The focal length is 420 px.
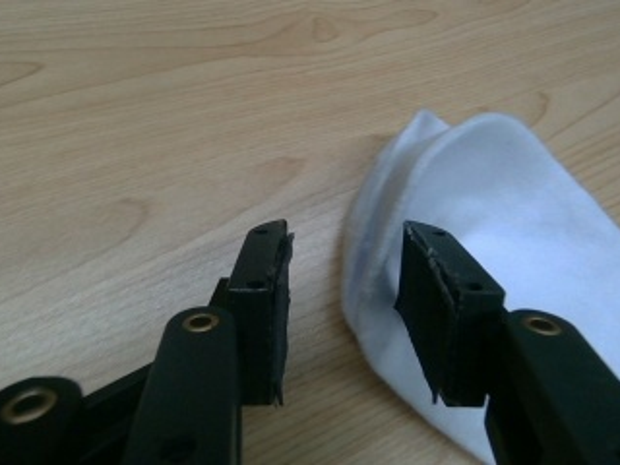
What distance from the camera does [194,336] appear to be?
6.5cm

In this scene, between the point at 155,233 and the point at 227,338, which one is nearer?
the point at 227,338

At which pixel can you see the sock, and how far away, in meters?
[522,233], 0.126 meters

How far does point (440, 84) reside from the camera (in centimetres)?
17.1

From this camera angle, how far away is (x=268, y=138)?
142 mm

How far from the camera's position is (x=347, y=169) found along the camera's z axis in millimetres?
142

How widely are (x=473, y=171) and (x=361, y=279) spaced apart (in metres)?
0.050

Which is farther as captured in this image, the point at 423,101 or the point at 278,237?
the point at 423,101

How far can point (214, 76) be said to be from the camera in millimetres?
150

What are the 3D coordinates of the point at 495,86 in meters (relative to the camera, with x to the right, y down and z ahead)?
(0.078, -0.061, 0.177)

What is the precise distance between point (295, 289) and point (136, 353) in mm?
44

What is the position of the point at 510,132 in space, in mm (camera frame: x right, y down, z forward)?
(59, -29, 124)

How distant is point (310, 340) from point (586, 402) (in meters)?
0.071

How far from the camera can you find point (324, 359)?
0.367ft

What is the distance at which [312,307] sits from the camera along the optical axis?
0.117 metres

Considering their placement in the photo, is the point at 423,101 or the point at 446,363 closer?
the point at 446,363

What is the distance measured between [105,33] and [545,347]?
165 mm

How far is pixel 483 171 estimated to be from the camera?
0.123 meters
